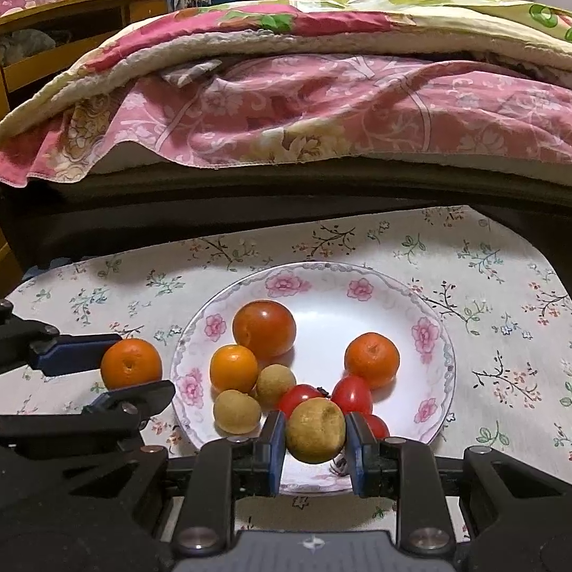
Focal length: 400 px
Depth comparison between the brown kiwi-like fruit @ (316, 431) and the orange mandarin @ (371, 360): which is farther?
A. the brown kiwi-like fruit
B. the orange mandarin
B
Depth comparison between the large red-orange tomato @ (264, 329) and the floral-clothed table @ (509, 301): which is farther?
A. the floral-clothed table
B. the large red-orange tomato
A
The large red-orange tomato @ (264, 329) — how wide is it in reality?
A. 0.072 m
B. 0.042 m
B
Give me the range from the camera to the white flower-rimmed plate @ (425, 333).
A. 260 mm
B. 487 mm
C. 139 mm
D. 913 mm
A
